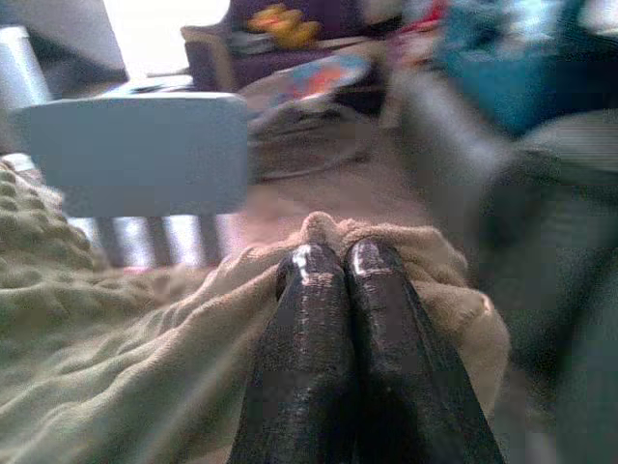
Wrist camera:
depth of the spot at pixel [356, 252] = 0.09 m
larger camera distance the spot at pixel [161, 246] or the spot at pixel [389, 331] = The spot at pixel [161, 246]
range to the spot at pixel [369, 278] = 0.08 m
